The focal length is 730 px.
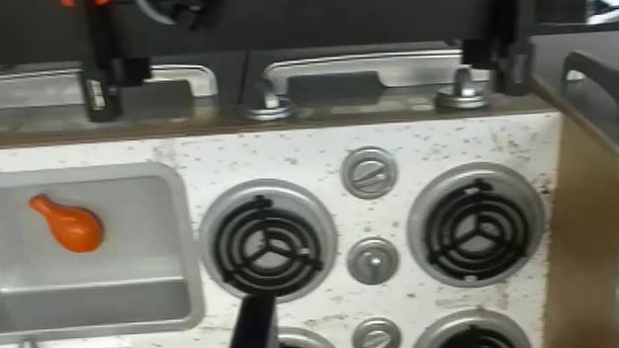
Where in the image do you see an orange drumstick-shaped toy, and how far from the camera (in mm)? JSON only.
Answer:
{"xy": [73, 229], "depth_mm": 751}

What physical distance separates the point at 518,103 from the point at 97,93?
40.7cm

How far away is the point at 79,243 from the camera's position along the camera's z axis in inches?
29.93

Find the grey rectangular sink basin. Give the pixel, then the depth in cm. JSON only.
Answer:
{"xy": [137, 247], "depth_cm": 78.4}

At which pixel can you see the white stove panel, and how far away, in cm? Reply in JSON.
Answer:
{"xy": [376, 301], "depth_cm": 73.5}

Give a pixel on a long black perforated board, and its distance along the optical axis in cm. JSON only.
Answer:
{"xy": [365, 5], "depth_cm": 47.6}

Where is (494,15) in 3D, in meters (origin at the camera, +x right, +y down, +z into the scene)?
(0.121, -0.103, 0.476)

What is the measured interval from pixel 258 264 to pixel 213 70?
214mm

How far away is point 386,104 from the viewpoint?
0.708 m

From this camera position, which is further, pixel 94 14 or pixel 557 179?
pixel 557 179

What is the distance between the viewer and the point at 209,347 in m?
0.746

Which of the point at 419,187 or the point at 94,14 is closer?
the point at 94,14

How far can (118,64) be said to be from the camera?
48.7cm

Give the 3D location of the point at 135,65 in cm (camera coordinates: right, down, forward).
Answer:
(-11.7, -7.2, 50.8)

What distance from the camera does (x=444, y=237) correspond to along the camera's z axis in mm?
704

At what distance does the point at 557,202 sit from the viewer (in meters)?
0.693

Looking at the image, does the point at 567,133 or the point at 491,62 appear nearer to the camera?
the point at 491,62

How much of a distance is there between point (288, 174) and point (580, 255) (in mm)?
280

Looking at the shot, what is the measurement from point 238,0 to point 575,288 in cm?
40.7

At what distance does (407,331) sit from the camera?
0.752m

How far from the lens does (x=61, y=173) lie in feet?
2.263
